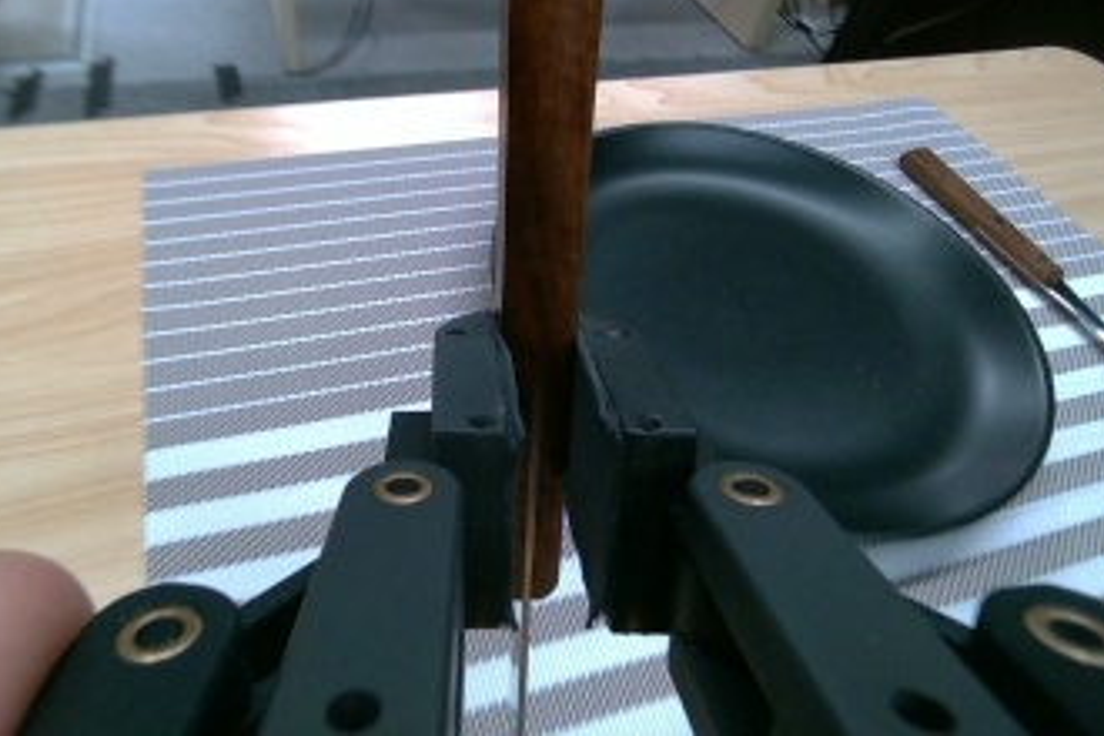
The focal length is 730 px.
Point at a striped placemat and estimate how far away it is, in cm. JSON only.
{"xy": [319, 252], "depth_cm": 30.5}
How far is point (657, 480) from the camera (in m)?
0.077
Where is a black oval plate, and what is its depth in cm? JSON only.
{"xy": [841, 336], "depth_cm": 29.0}
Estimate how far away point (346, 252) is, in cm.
30.6
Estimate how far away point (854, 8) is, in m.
1.373
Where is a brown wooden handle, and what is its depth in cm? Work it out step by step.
Position in the image: (938, 178)
Edge pixels: (907, 151), (1056, 286)
Size in pixels = √((1056 - 907)² + (286 - 151)²) = 201 px
True size ≈ 9.8 cm
Distance = focal length · true size / size in pixels = 730 · 9.8 / 201 = 35.6 cm
